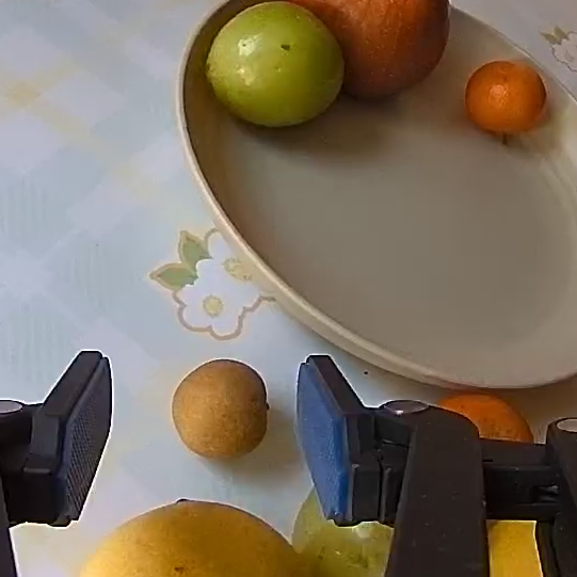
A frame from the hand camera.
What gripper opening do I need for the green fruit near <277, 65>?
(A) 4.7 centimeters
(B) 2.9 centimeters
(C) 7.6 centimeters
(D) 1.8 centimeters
(A) 4.7 centimeters
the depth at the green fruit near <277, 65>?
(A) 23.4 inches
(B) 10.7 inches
(B) 10.7 inches
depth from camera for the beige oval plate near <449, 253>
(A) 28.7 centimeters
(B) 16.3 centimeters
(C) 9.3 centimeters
(A) 28.7 centimeters
